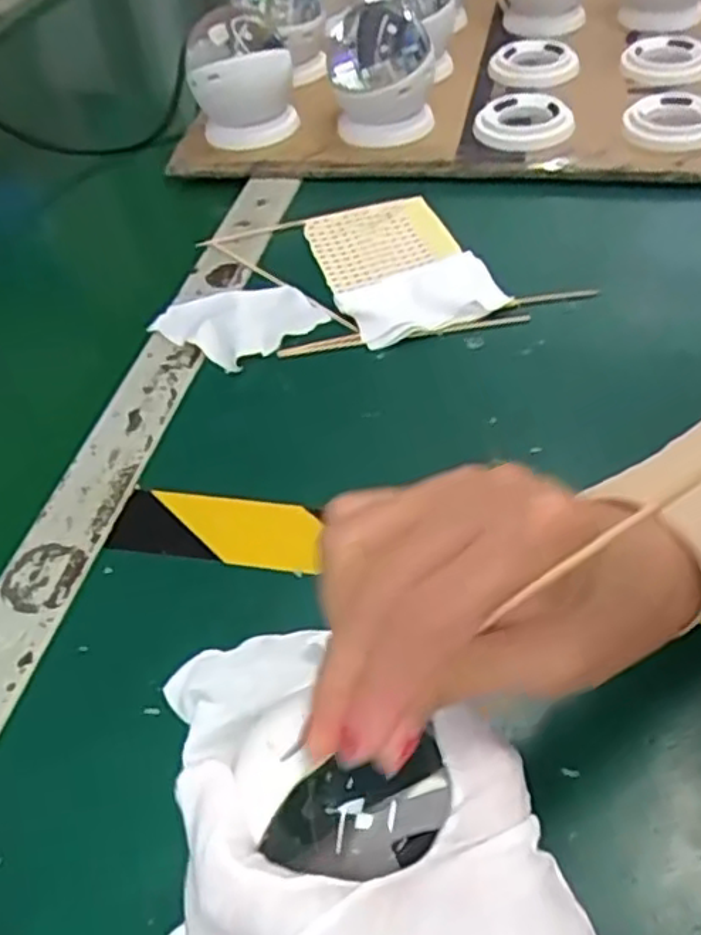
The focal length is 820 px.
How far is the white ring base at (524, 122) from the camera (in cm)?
59.5
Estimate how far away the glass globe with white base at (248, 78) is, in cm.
59.4
